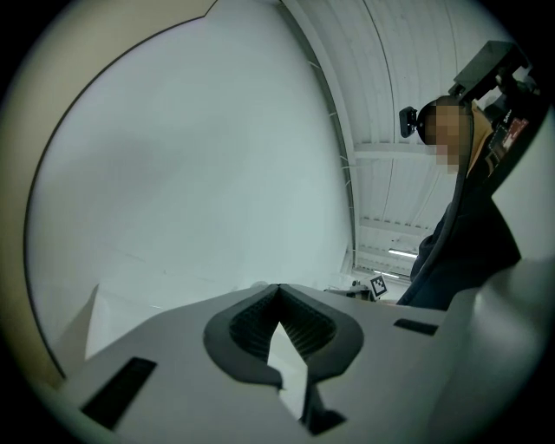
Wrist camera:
Question: Which is at a greater distance from the camera, pixel (279, 248) or pixel (322, 155)? Return JSON.
Answer: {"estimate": "pixel (322, 155)"}

Question: Distance of pixel (356, 166) relative to pixel (176, 165), in inches? Return JSON.
Answer: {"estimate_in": 80.2}

Question: So how far away from us is pixel (341, 252) in this picture, in inches? Return JSON.
Answer: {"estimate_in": 101.3}

Question: Ranking pixel (214, 257) and pixel (379, 204) by distance from the camera, which comes out farther? Return JSON.
Answer: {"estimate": "pixel (379, 204)"}

